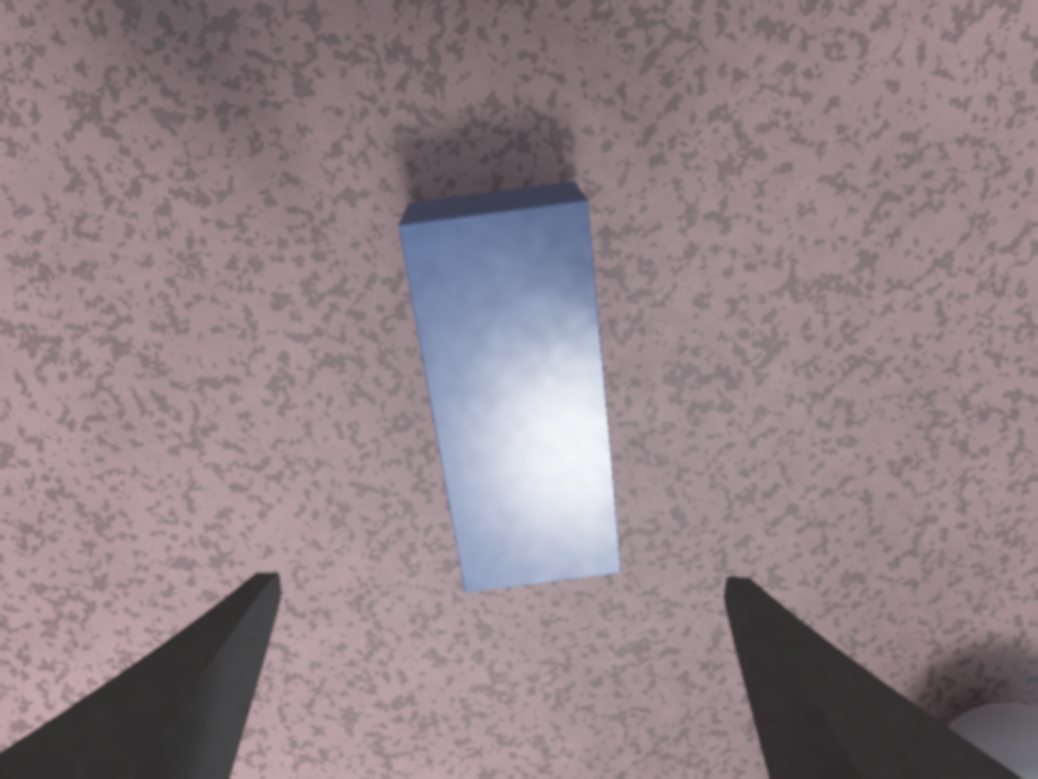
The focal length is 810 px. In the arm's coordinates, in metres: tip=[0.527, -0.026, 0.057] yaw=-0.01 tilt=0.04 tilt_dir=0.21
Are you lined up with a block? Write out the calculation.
Block: pixel (516, 382)
Spot straight below the gripper: (495, 420)
Offset right in the image ≈ 0.005 m
Offset up in the image ≈ 0.009 m
Image right, in the arm's axes = (cos(yaw), sin(yaw)) = (cos(-0.01), sin(-0.01)) = (1.000, -0.010)
Image up, in the arm's axes = (-sin(yaw), cos(yaw)) = (0.010, 1.000)
Move = offset right × image right + offset up × image up = 0.005 × (1.000, -0.010) + 0.009 × (0.010, 1.000) = (0.005, 0.009) m
New position = tip + move = (0.527, -0.026) + (0.005, 0.009) = (0.532, -0.017) m
Length of the move = √(0.005² + 0.009²) = 0.010 m
Lined up (within 0.02 m)? 0.010 < 0.02, so yes
